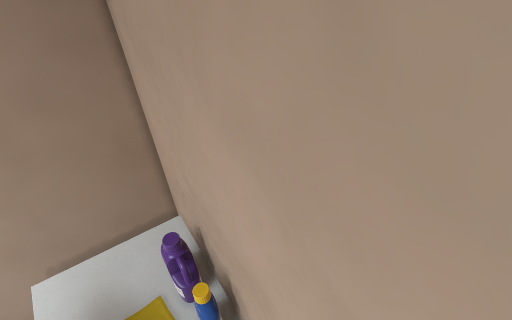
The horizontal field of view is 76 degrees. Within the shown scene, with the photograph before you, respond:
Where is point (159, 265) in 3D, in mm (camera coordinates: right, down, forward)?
(-385, 421, 1311)

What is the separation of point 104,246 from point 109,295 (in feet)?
0.859

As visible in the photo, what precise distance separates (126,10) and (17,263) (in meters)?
1.070

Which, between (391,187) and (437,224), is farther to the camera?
(391,187)

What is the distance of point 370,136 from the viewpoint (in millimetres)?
227

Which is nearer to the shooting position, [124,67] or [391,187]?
[391,187]

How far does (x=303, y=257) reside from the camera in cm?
42.1

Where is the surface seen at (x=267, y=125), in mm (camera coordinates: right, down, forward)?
(13, -38, 359)

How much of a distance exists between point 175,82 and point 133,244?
3.239ft

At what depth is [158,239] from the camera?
140.5 centimetres

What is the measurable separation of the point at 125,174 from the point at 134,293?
17.69 inches

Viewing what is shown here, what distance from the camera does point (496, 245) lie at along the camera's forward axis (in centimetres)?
17.7

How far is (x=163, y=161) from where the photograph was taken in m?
1.259

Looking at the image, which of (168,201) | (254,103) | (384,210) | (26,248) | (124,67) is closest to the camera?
(384,210)

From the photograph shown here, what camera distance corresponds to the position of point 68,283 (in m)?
1.275

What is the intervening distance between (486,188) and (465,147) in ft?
0.077

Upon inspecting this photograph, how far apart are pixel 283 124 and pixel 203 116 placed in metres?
0.260

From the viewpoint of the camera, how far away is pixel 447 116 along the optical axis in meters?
0.172

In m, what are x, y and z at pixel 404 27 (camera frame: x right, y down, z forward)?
(0.078, -0.070, 0.173)

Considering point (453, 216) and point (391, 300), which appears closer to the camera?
point (453, 216)

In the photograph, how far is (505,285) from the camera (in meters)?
0.182

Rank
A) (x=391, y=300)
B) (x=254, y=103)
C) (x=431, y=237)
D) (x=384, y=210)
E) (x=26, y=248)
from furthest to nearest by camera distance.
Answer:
(x=26, y=248) → (x=254, y=103) → (x=391, y=300) → (x=384, y=210) → (x=431, y=237)

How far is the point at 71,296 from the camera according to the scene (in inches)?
48.59
